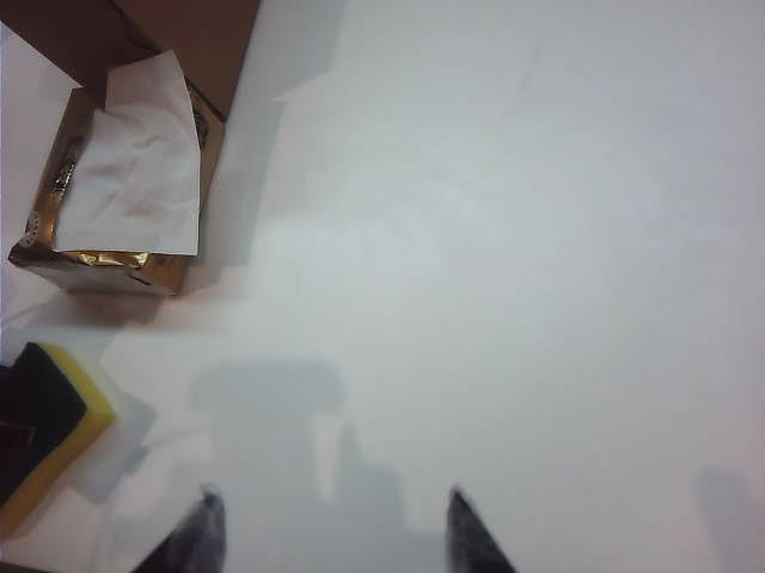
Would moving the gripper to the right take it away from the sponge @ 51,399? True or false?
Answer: True
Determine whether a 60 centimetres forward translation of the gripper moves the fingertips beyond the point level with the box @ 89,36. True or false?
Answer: True
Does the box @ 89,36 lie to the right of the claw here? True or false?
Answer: False
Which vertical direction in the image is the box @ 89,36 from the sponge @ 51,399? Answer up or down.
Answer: up
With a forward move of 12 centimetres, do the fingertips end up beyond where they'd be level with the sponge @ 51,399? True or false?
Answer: False
